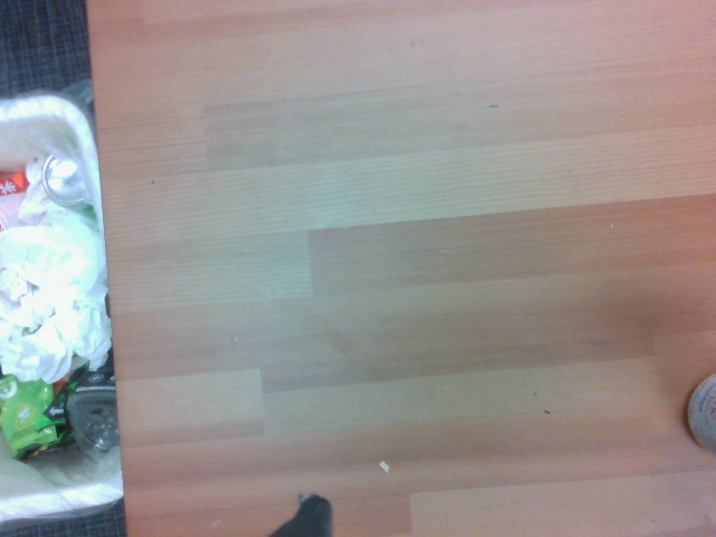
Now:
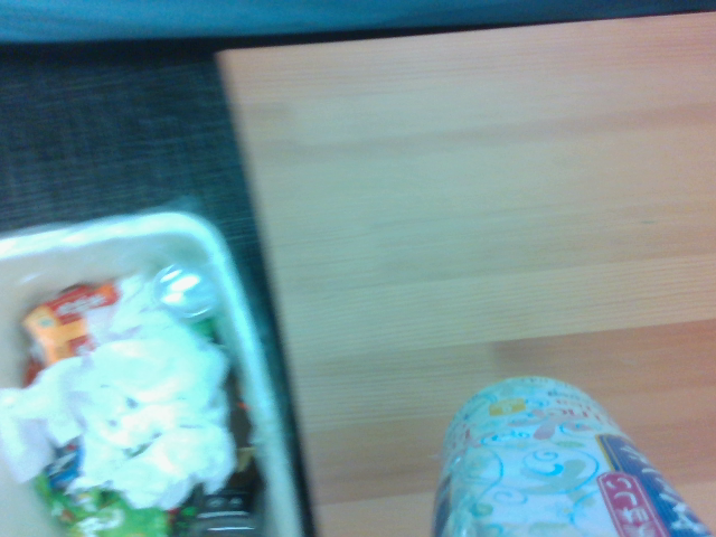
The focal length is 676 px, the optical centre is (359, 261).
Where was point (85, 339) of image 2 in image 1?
out of view
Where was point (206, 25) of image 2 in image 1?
out of view
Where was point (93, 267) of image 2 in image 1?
out of view
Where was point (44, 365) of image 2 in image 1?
out of view
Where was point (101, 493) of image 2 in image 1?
out of view
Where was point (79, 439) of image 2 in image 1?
out of view
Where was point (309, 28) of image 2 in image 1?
out of view
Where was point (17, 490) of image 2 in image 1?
out of view
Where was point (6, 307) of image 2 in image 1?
out of view
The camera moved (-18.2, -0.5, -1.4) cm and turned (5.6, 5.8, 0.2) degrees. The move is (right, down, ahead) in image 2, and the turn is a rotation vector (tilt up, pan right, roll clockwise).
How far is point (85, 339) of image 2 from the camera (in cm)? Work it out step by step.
In image 1: out of view, so can't triangulate
Depth by eye ≈ 56.8 cm
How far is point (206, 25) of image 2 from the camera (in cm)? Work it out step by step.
In image 1: out of view, so can't triangulate
Depth by eye ≈ 59.0 cm
